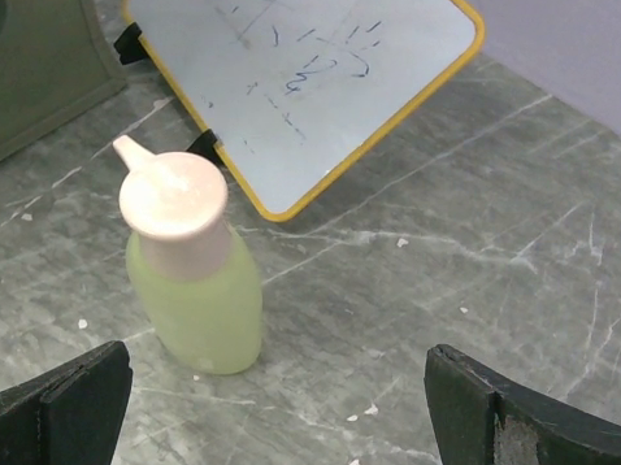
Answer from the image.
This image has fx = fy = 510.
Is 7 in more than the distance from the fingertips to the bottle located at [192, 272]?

yes

